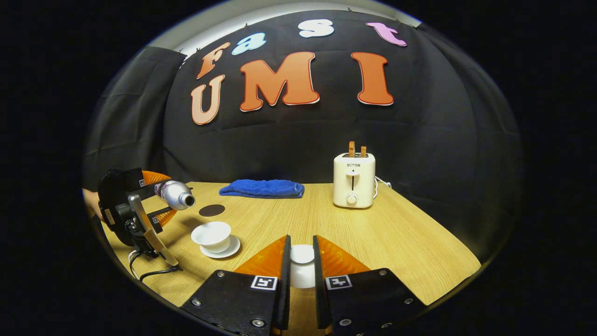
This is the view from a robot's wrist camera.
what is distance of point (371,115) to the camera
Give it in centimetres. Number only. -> 45.1
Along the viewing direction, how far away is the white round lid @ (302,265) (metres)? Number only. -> 0.108
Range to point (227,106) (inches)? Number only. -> 20.9
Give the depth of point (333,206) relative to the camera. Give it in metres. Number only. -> 0.404
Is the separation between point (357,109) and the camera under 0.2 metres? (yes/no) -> no
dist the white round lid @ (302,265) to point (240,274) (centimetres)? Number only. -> 5.5
